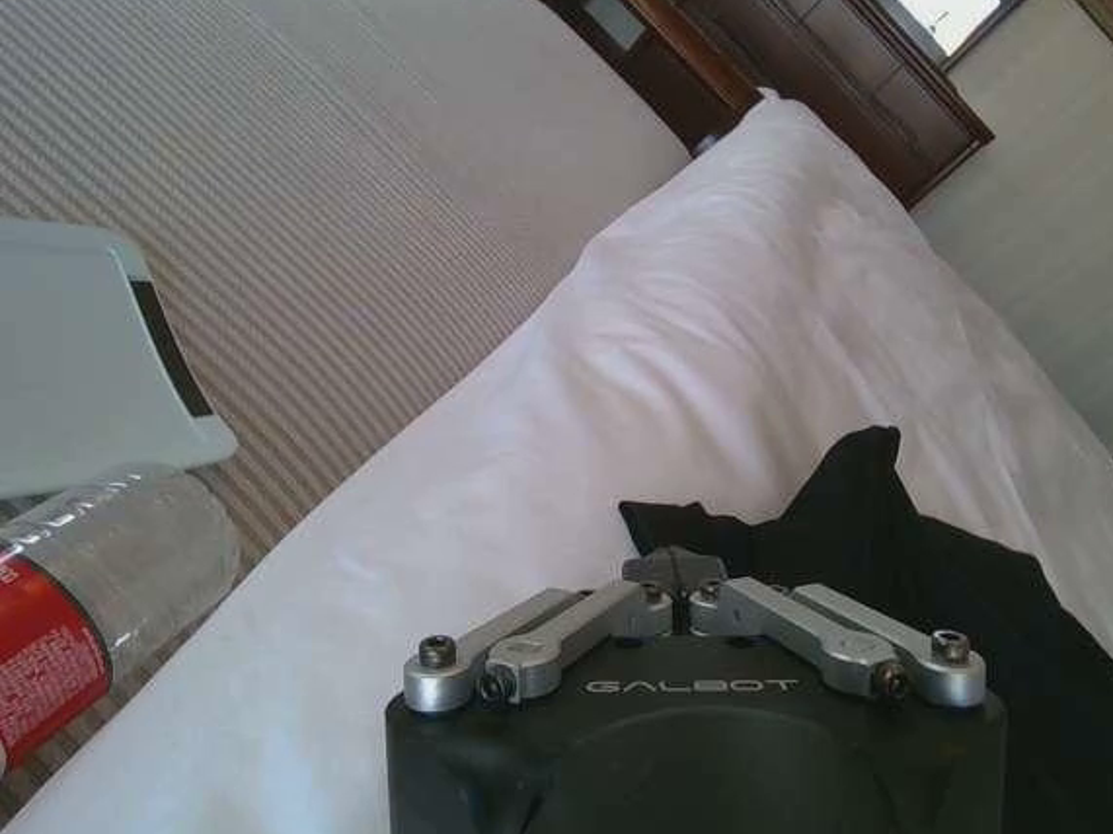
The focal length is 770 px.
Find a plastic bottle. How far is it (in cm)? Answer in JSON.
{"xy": [119, 560], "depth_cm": 24.7}
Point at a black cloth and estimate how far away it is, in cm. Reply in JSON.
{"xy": [1112, 768], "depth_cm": 38.0}
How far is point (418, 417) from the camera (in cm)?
43.4
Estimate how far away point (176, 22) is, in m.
0.552
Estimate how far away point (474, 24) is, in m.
1.002
